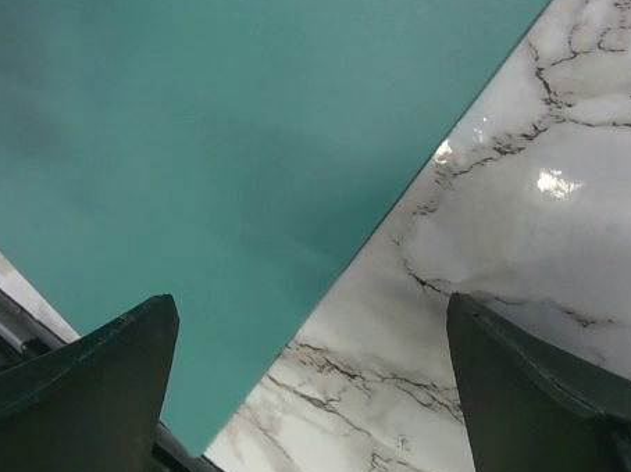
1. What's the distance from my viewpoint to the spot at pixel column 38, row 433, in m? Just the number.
0.080
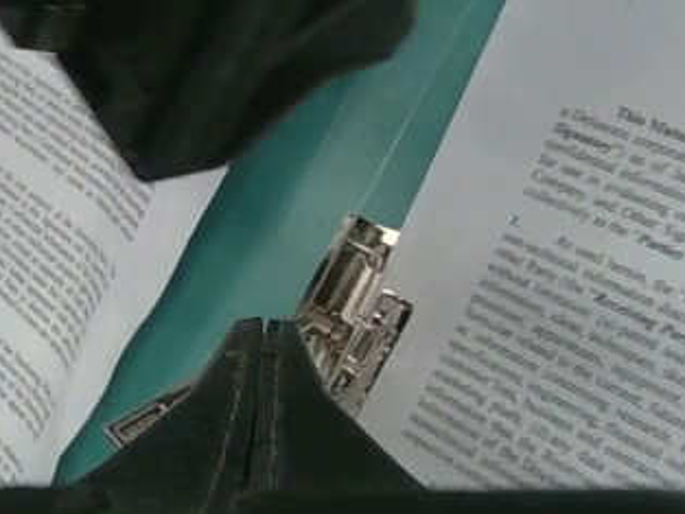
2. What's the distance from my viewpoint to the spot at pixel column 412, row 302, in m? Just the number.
0.229
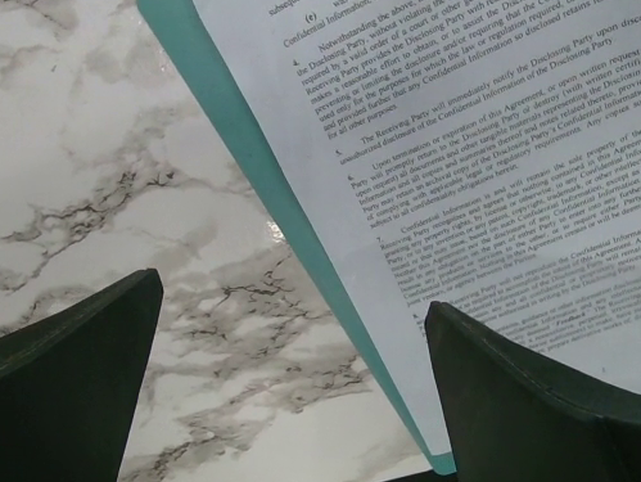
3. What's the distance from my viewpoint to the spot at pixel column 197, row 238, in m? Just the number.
0.250
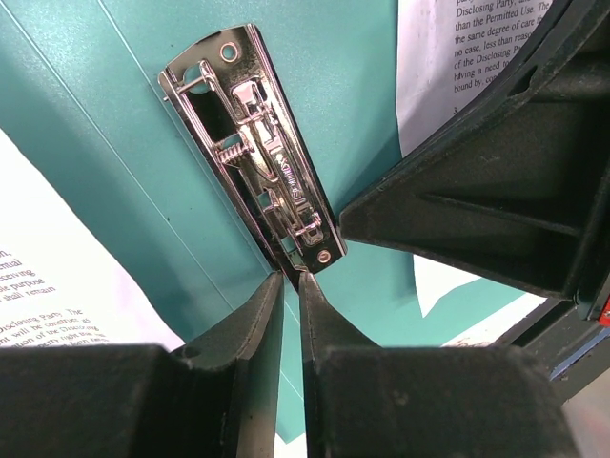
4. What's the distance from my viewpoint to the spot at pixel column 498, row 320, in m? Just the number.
0.236
